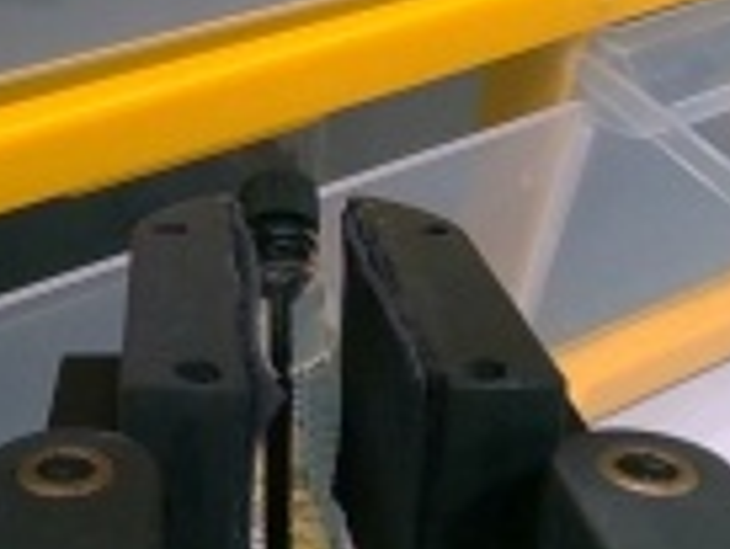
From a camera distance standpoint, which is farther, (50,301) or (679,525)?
(50,301)

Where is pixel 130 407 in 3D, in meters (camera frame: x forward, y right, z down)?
(0.081, -0.017, 0.009)

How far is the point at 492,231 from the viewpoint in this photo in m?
0.178

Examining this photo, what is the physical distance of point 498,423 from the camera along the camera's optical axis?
0.082 metres

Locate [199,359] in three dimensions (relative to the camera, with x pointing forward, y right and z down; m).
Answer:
(0.085, -0.012, 0.006)

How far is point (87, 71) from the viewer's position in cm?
13.1

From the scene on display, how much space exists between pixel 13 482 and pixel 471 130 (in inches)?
4.67

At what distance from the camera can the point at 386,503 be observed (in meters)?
0.090

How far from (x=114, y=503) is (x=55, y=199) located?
0.256 feet

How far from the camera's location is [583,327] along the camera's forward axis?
234 mm

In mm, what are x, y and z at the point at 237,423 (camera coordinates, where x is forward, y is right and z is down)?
(82, -9, 11)

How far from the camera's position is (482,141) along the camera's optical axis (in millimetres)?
163

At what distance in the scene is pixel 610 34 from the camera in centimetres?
17.5

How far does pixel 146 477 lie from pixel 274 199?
0.189 ft

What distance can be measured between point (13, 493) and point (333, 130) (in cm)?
9.6

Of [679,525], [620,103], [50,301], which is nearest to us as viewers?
[679,525]

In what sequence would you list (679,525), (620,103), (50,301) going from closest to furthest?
(679,525)
(50,301)
(620,103)

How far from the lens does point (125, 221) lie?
14.9 centimetres

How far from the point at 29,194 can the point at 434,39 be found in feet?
0.186

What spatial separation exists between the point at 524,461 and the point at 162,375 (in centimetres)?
2.6

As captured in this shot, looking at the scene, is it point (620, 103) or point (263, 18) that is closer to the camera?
point (263, 18)

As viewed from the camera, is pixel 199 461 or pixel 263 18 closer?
pixel 199 461

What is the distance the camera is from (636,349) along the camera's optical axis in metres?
0.241
